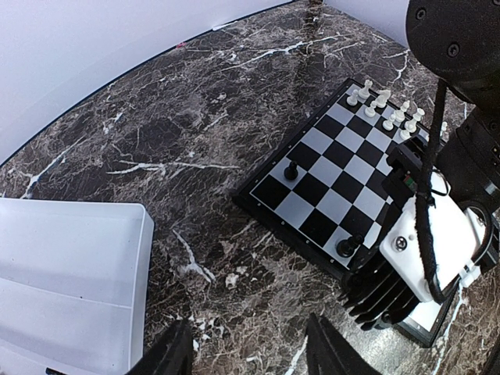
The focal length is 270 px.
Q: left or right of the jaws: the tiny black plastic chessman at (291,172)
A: My answer: right.
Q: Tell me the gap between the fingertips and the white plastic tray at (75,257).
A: roughly 260 millimetres
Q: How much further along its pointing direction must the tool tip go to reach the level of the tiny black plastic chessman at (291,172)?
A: The tiny black plastic chessman at (291,172): 209 millimetres.
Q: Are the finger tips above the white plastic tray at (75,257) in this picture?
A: No.
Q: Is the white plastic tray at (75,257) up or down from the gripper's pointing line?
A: Move the gripper down.
